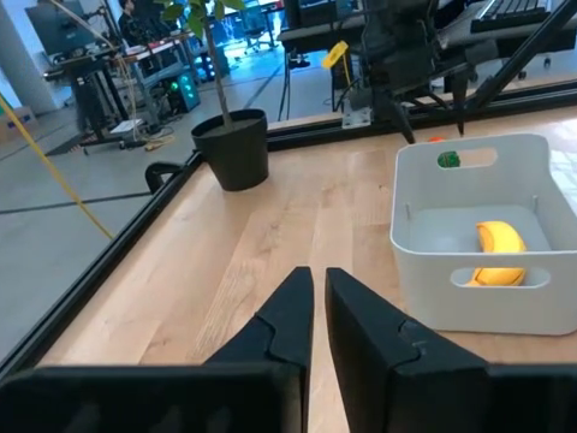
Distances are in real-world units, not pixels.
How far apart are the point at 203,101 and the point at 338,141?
14.775 ft

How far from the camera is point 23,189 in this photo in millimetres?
3688

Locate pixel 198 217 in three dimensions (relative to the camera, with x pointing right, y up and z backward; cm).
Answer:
(-12.8, -0.1, -55.7)

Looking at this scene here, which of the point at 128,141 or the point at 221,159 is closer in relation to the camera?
the point at 221,159

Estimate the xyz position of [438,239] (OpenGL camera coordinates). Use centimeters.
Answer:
(14.8, -2.3, -38.4)

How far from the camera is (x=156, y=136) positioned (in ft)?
13.115

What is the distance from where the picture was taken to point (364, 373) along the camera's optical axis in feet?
0.239

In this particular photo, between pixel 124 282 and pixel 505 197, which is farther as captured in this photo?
pixel 124 282

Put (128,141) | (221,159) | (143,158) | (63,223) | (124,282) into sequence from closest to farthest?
(124,282), (221,159), (63,223), (143,158), (128,141)

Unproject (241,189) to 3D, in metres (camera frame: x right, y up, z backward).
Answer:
(-0.073, 0.041, -0.599)

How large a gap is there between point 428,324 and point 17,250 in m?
2.970

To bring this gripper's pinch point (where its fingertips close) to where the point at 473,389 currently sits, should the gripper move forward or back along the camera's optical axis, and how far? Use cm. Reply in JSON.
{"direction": "back", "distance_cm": 7.0}

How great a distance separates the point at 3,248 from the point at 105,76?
2.103 metres

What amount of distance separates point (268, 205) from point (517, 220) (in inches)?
11.80

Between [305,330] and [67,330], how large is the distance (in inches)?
16.51

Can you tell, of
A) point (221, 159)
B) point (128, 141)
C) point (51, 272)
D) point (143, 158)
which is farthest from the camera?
point (128, 141)

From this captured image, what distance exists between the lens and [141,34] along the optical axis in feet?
12.946

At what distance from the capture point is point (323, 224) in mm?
466

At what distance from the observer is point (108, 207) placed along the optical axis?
2.754m

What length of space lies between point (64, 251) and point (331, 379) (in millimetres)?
2535

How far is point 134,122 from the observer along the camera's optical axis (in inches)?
158.79

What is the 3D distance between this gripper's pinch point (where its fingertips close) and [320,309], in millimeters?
240

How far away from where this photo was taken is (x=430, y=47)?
430mm

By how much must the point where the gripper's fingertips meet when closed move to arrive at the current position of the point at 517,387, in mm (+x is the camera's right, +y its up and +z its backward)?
(12, 4, 73)

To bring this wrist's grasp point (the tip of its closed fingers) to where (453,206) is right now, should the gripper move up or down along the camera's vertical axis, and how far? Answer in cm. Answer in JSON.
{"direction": "up", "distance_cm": 3.1}

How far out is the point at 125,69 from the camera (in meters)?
3.807

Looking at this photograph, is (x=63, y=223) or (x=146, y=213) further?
(x=63, y=223)
